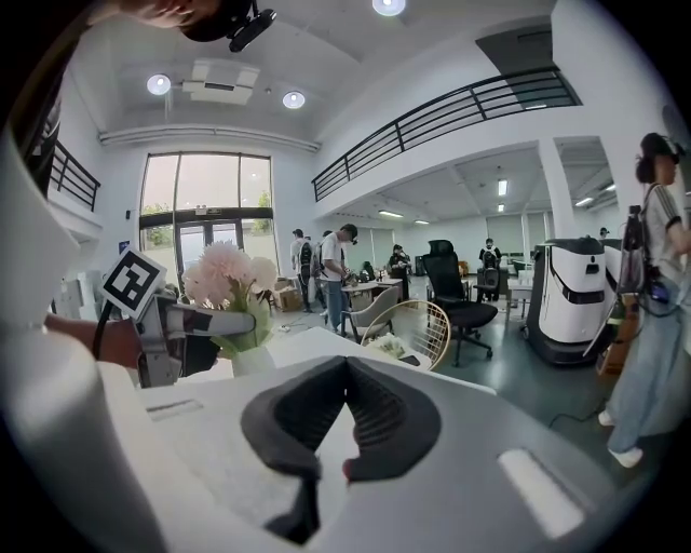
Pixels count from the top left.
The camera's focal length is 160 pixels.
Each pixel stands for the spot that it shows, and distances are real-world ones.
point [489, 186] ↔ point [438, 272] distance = 3.5 m
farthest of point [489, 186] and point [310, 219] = point [310, 219]
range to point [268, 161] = 4.2 m
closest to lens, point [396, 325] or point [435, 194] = point [396, 325]
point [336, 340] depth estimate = 0.7 m
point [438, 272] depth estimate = 1.6 m
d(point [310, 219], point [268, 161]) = 2.4 m
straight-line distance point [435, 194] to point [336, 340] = 4.6 m
